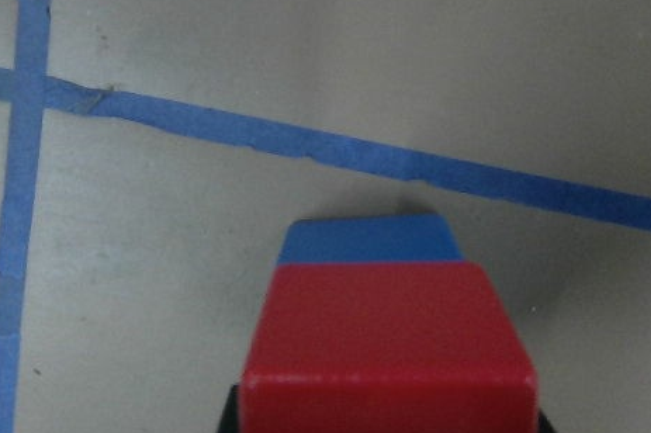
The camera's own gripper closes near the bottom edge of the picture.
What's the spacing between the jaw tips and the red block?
1.9 inches
